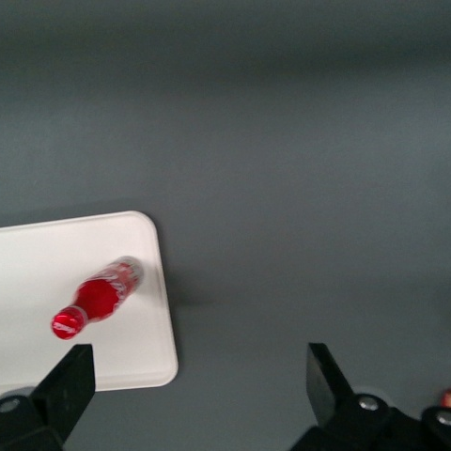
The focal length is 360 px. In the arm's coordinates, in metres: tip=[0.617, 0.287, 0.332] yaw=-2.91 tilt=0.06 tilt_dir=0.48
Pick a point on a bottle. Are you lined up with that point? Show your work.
Bottle: at (98, 299)
Spot straight below the gripper: (227, 229)
Gap right in the image ~ -0.129 m
Gap up in the image ~ -0.049 m
Image right, in the arm's axes = (cos(yaw), sin(yaw)) = (cos(-2.91), sin(-2.91)) = (-0.973, -0.230)
Image up, in the arm's axes = (-sin(yaw), cos(yaw)) = (0.230, -0.973)
Move = gap right * image right + gap up * image up = -0.129 * (-0.973, -0.230) + (-0.049) * (0.230, -0.973) = (0.114, 0.077) m
Target = tip + move = (0.617, 0.287) + (0.114, 0.077) = (0.731, 0.364) m
Length of the move = sqrt(0.114**2 + 0.077**2) = 0.138 m
Lined up (within 0.02 m)? 0.138 >= 0.02, so no
